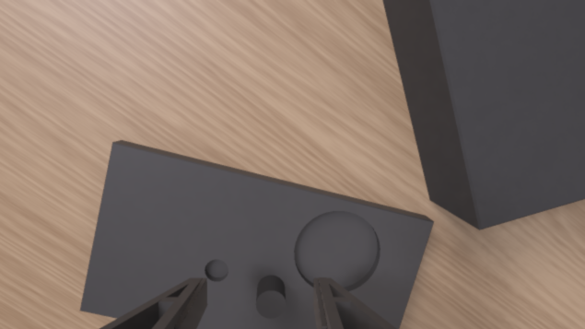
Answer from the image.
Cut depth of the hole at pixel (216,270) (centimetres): 0.4 centimetres
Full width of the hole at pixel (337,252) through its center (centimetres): 4.1 centimetres
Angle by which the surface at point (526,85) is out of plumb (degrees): 90 degrees
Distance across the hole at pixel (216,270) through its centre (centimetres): 1.1 centimetres
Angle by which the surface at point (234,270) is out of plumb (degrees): 90 degrees
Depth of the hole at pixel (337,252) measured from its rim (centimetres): 0.5 centimetres
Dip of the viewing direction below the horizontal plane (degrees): 81 degrees
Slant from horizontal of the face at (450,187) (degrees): 90 degrees
